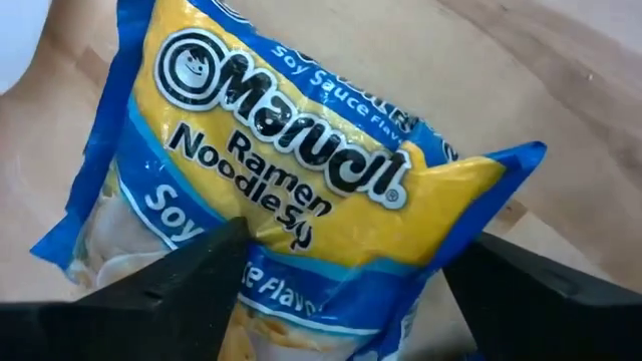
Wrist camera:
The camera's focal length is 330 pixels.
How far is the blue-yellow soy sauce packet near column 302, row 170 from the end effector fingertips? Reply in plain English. 37 millimeters, roughly.
